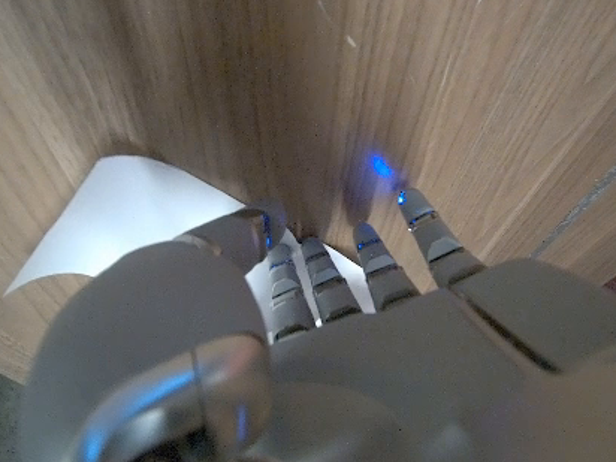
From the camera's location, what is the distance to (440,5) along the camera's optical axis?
11.6 centimetres

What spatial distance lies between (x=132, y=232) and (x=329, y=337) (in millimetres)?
100

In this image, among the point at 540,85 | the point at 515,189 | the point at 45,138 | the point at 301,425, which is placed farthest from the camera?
the point at 515,189

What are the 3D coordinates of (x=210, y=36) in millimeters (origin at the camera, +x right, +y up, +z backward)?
(-30, 55, -99)

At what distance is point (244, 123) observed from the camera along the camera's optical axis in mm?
123

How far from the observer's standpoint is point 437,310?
0.228 ft

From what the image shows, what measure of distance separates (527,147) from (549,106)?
22 mm

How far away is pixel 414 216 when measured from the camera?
0.448 feet

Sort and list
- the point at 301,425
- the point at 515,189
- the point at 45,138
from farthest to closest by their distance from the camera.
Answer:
the point at 515,189 → the point at 45,138 → the point at 301,425

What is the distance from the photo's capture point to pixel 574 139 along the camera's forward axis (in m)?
0.20

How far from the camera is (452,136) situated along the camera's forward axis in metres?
0.16

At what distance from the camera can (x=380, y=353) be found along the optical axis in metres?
0.07

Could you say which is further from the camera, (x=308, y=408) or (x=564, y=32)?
(x=564, y=32)

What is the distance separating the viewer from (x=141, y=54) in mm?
97

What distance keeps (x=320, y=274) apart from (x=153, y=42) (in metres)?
0.10

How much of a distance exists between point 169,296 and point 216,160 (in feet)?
0.29

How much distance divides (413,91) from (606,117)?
12.5cm

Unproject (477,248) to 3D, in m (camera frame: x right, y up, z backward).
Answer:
(0.123, -0.012, -0.256)

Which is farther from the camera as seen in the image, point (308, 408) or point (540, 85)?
point (540, 85)

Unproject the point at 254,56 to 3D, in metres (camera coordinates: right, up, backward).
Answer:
(-0.018, 0.053, -0.108)

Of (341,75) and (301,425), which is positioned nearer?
(301,425)

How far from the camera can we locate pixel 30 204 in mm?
118

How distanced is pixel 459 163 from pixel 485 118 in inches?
0.94
